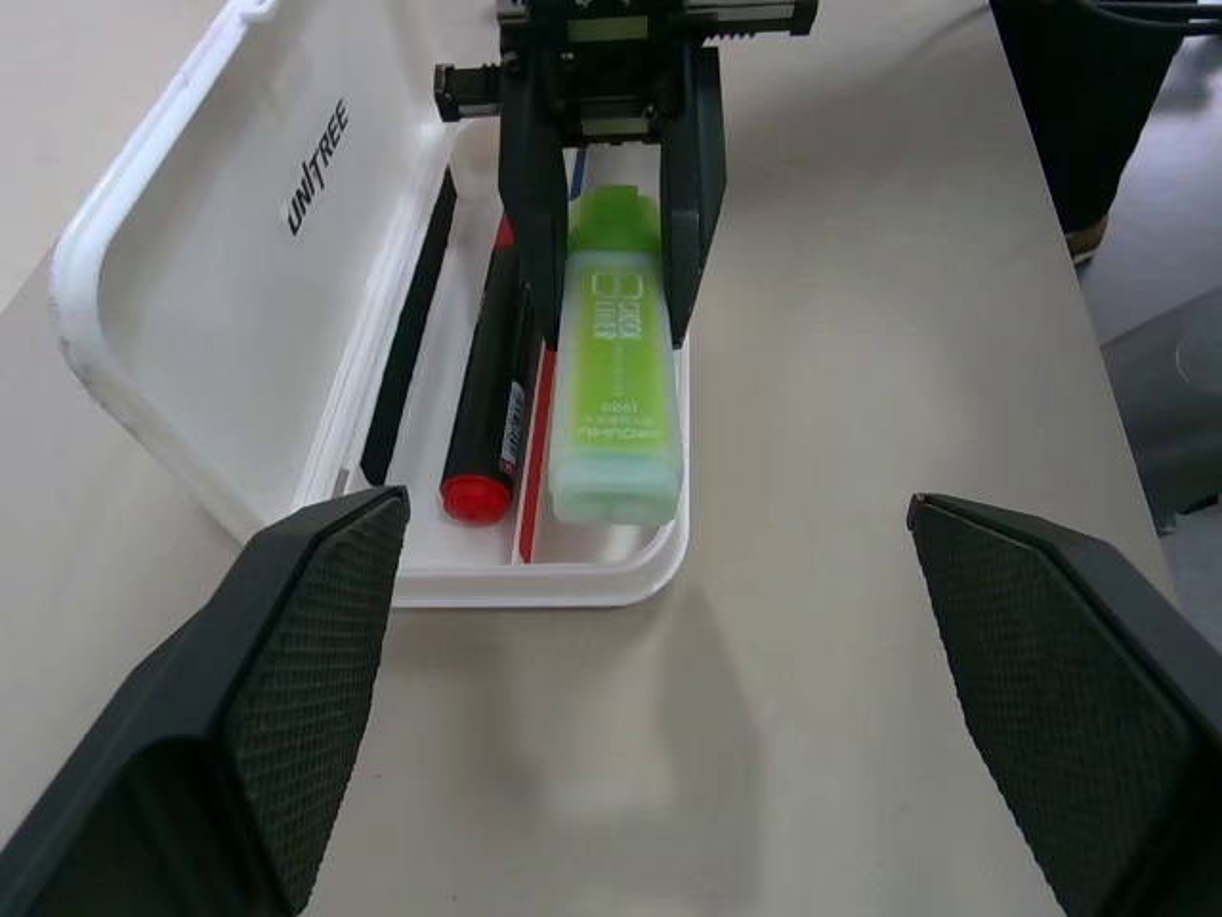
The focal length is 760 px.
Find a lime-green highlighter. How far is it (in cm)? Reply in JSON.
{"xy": [617, 438], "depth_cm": 13.8}
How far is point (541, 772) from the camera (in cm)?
16.1
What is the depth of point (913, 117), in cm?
27.4
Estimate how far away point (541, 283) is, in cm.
17.3
